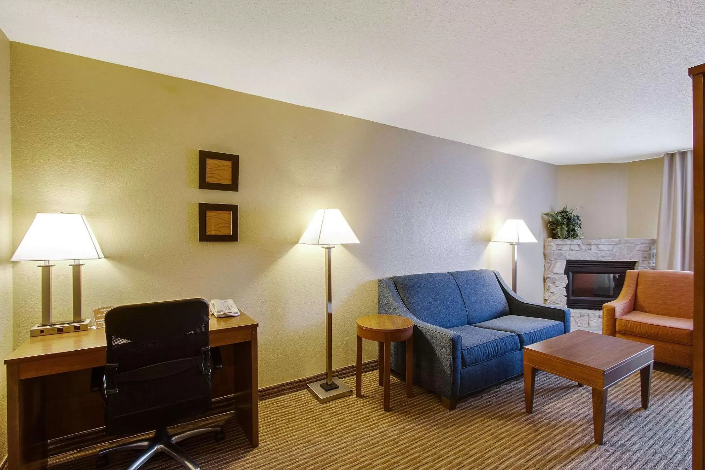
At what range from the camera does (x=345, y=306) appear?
3105mm

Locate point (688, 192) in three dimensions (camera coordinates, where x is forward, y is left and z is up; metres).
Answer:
(4.21, -4.11, 0.52)

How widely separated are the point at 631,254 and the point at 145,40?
5.72m

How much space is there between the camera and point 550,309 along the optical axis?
3.42 m

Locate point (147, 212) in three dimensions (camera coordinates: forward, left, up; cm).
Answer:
(229, 137, 15)

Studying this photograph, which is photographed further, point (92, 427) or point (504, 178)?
point (504, 178)

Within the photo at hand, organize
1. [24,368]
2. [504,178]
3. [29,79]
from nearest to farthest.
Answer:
[24,368]
[29,79]
[504,178]

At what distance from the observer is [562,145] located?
4.03 m

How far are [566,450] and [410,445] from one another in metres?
0.93

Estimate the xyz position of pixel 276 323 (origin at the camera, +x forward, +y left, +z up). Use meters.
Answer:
(2.77, 0.61, -0.71)

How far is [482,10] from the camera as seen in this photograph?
1.66m

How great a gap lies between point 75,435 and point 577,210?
6.10 metres

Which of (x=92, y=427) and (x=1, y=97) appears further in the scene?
(x=92, y=427)

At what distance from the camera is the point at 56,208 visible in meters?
2.05

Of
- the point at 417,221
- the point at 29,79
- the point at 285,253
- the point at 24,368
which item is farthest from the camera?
the point at 417,221

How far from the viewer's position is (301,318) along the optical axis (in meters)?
2.89

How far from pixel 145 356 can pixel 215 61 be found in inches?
69.5

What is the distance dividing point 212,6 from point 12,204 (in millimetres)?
1577

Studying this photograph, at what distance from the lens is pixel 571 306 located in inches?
193

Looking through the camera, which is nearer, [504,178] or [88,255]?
[88,255]

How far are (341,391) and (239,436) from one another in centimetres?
84

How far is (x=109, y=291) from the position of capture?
2186 millimetres

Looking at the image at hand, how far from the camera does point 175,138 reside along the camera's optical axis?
2379mm
